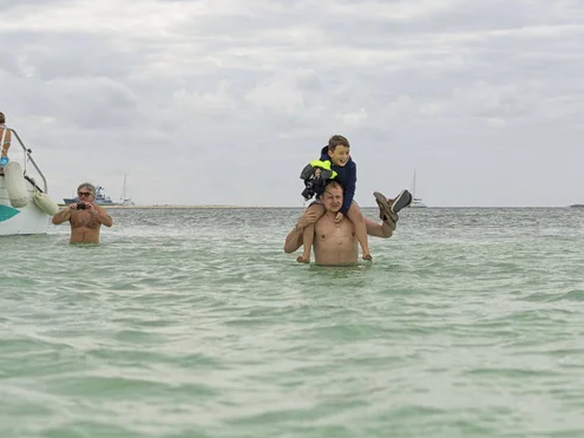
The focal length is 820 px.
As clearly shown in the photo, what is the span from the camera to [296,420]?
3394 millimetres

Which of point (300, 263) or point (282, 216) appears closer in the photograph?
point (300, 263)

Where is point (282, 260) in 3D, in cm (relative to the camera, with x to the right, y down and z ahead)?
(-13, 59, 1176)

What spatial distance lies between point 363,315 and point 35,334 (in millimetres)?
2319

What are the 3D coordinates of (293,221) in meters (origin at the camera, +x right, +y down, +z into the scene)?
(0.07, 0.14, 49.29)

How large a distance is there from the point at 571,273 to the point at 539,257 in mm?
3004

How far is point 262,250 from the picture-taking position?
14678 millimetres

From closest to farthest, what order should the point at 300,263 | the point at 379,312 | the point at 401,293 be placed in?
the point at 379,312
the point at 401,293
the point at 300,263

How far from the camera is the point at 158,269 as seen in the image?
33.8 ft

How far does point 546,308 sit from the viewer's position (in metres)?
6.65

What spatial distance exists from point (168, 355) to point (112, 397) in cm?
91

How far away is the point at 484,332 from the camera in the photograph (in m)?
5.46

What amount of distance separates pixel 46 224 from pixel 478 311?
1413cm

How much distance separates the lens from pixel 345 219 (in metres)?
9.70

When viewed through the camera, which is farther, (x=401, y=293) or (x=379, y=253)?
(x=379, y=253)

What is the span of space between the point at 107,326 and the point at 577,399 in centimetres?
316

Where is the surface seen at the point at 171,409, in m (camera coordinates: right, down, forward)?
(-0.52, 0.82, 3.55)

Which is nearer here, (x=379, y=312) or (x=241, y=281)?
(x=379, y=312)

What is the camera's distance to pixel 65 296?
7.22 metres

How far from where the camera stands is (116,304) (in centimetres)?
684

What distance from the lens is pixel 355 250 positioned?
1000 centimetres

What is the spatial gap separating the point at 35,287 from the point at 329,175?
3243mm

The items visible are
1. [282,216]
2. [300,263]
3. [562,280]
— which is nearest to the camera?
[562,280]
